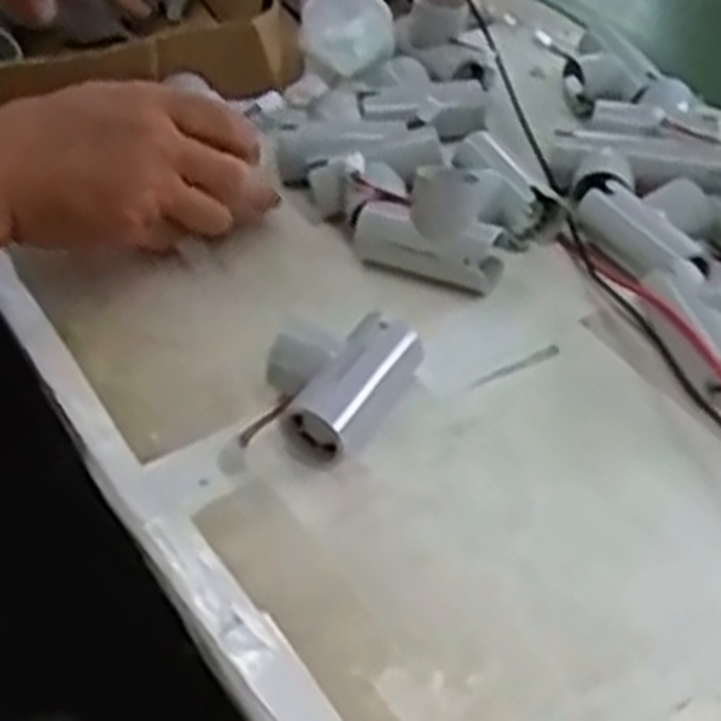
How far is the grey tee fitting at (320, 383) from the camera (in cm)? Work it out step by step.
Edge pixels: (239, 443), (417, 335)
True size ≈ 9.5 cm
Size in the image = √((417 − 239)² + (443 − 335)²) = 208 px
Focal length ≈ 1250 px
Distance from the camera = focal length × true size / size in the image = 1250 × 9.5 / 208 = 57.1 cm
